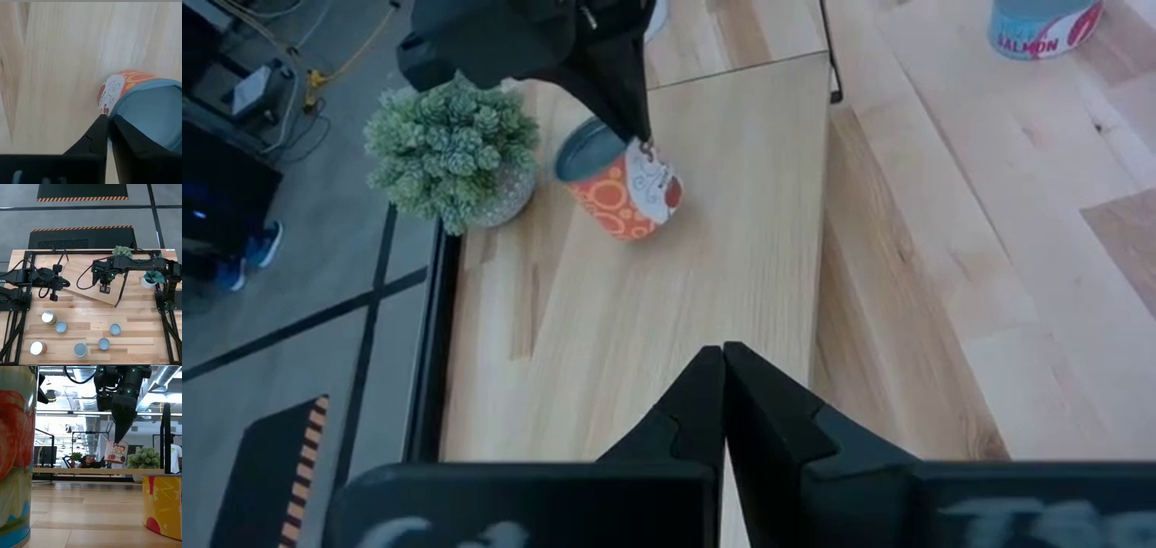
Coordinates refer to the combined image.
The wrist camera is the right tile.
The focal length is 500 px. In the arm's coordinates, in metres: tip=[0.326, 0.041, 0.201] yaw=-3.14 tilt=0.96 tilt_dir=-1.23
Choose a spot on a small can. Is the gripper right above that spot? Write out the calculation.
Small can: pixel (627, 186)
Where the gripper would land: (852, 488)
Gap right in the image ≈ -0.084 m
Gap up in the image ≈ 0.155 m
Image right, in the arm's axes = (cos(yaw), sin(yaw)) = (cos(-3.14), sin(-3.14)) = (-1.000, -0.002)
Image up, in the arm's axes = (-sin(yaw), cos(yaw)) = (0.002, -1.000)
Move = gap right × image right + gap up × image up = -0.084 × (-1.000, -0.002) + 0.155 × (0.002, -1.000) = (0.084, -0.155) m
Target = tip + move = (0.326, 0.041) + (0.084, -0.155) = (0.410, -0.114) m
Distance to move = √(0.084² + (-0.155)²) = 0.176 m
Lined up (within 0.02 m)? 0.176 ≥ 0.02, so no
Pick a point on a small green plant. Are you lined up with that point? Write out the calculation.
Small green plant: pixel (453, 145)
Where the gripper would land: (852, 488)
Gap right in the image ≈ -0.250 m
Gap up in the image ≈ 0.258 m
Image right, in the arm's axes = (cos(yaw), sin(yaw)) = (cos(-3.14), sin(-3.14)) = (-1.000, -0.002)
Image up, in the arm's axes = (-sin(yaw), cos(yaw)) = (0.002, -1.000)
Move = gap right × image right + gap up × image up = -0.250 × (-1.000, -0.002) + 0.258 × (0.002, -1.000) = (0.251, -0.258) m
Target = tip + move = (0.326, 0.041) + (0.251, -0.258) = (0.577, -0.217) m
Distance to move = √(0.251² + (-0.258)²) = 0.360 m
Lined up (within 0.02 m)? 0.360 ≥ 0.02, so no
